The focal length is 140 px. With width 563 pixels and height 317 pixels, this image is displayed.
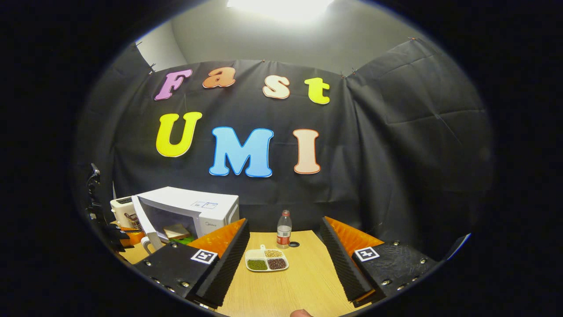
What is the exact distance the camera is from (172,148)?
64.1cm

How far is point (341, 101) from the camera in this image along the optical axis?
2.963ft

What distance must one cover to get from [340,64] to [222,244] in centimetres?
165.2

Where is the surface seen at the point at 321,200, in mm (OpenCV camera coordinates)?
(231, 267, 788)

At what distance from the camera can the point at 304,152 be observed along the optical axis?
0.81 meters

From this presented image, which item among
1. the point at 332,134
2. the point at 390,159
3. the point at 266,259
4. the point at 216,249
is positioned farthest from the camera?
the point at 332,134

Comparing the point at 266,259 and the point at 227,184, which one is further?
the point at 227,184

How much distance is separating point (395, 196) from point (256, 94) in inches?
41.70

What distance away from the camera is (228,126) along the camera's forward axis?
73.7 centimetres

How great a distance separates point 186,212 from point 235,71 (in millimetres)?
1023

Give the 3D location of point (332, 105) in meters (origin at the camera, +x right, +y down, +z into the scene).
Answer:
(0.360, -0.461, 0.893)

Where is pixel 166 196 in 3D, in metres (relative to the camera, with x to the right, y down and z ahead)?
(-0.457, 0.157, 0.400)

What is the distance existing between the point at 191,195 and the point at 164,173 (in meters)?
0.33

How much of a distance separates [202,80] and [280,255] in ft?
4.05

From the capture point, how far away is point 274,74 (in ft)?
2.78

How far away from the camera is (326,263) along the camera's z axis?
0.38 metres

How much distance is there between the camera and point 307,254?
46.4cm

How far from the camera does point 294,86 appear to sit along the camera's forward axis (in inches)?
33.96

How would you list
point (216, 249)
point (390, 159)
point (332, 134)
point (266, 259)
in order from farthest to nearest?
point (332, 134) → point (390, 159) → point (266, 259) → point (216, 249)

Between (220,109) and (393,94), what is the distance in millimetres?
1043

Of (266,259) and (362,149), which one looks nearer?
(266,259)

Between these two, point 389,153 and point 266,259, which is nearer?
point 266,259

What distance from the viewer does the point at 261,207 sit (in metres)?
0.73
